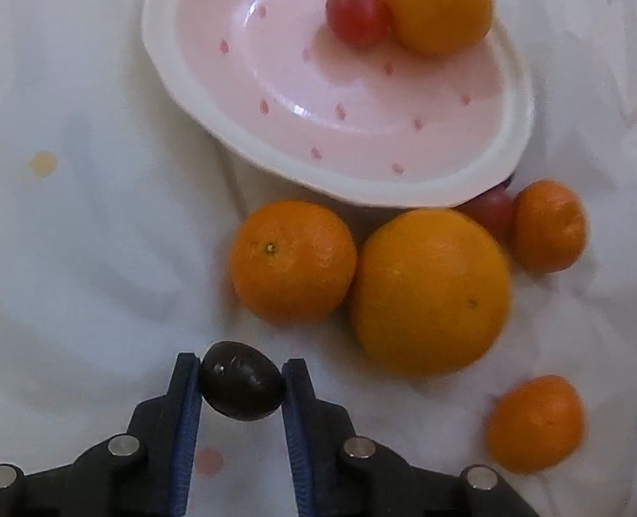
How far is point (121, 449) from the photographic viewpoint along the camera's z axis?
0.068 m

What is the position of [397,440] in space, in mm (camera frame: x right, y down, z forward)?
(33, 70, 147)

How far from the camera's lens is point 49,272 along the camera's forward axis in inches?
4.75

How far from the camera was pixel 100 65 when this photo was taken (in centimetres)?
14.6

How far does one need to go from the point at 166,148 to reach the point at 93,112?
3.6 centimetres

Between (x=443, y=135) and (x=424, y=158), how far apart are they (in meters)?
0.022

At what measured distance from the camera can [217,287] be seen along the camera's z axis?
5.84 inches

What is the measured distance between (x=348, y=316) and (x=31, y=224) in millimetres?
119

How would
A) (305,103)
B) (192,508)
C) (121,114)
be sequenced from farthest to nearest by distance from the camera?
(305,103)
(121,114)
(192,508)

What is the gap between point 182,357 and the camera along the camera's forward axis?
0.111m

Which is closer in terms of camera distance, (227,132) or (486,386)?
(227,132)

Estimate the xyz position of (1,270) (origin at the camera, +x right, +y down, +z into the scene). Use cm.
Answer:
(-11.1, 0.4, 11.3)

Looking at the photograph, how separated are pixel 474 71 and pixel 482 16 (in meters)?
0.036

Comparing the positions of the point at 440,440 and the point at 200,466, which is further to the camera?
the point at 440,440

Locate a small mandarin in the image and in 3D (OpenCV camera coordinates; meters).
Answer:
[551, 225], at (0.106, -0.015, 0.162)

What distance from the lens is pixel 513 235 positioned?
176 mm

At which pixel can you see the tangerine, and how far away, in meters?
(294, 260), 0.130 meters

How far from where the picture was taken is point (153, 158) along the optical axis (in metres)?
0.147

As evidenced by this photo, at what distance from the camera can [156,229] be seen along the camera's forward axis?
14.3cm

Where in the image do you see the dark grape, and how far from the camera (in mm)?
[242,390], 106 mm

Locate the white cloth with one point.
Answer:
[25, 265]

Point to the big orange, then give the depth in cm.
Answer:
(431,291), 12.7 cm
